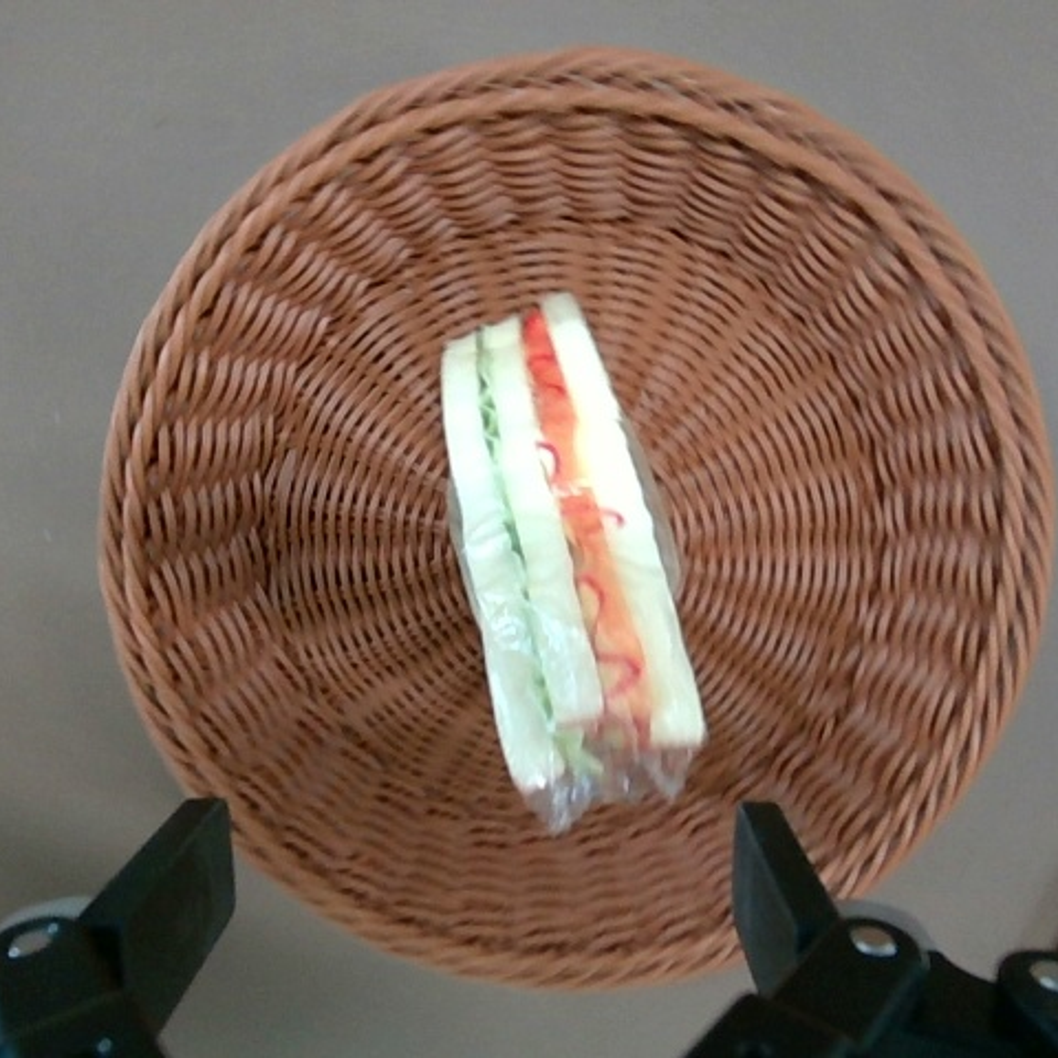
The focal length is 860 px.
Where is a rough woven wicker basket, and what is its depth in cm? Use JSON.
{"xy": [283, 552], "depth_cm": 30.7}
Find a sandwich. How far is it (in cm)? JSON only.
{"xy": [565, 565], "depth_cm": 20.7}
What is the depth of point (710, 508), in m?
0.298
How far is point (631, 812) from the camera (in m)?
0.322
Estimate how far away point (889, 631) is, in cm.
29.8
